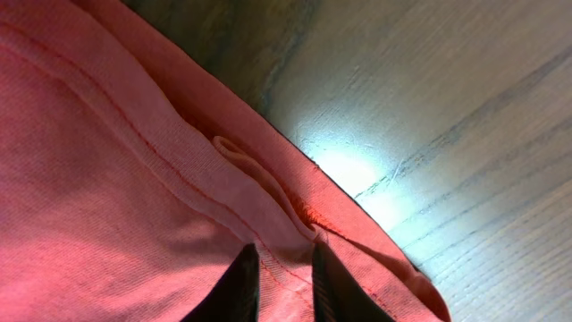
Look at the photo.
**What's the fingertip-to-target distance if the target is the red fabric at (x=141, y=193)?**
50 millimeters in a straight line.

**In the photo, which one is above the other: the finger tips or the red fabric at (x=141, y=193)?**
The red fabric at (x=141, y=193) appears above the finger tips in the photo.

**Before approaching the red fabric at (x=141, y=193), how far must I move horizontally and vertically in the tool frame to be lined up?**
It's 44 millimeters left and 24 millimeters up in the gripper's frame.

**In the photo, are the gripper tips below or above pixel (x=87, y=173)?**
The gripper tips appear below pixel (x=87, y=173) in the photo.

